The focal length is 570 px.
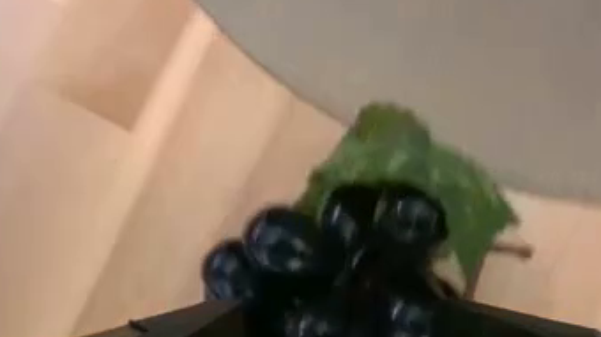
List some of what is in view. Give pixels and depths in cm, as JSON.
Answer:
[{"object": "dark grapes", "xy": [329, 329], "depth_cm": 11.6}]

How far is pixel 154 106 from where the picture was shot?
20.3 centimetres

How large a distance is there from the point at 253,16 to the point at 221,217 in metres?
0.070

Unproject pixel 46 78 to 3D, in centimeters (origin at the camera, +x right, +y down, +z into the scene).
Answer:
(-9.3, -3.3, 21.2)

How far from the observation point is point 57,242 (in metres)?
0.201

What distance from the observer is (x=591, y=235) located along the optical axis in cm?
17.2

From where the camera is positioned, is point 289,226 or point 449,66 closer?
point 289,226

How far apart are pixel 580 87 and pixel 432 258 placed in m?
0.088

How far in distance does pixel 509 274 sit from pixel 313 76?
89mm

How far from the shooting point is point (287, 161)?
19.2cm

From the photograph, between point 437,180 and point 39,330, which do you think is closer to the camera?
point 437,180

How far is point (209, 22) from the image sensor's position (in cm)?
20.5

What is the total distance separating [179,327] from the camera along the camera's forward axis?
74mm

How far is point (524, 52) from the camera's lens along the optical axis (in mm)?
187

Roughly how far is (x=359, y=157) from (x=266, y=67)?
0.072m

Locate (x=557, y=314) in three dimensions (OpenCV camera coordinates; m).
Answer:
(0.077, 0.044, 0.170)

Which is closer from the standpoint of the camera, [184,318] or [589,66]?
[184,318]

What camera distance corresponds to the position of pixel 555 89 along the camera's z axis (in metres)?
0.183
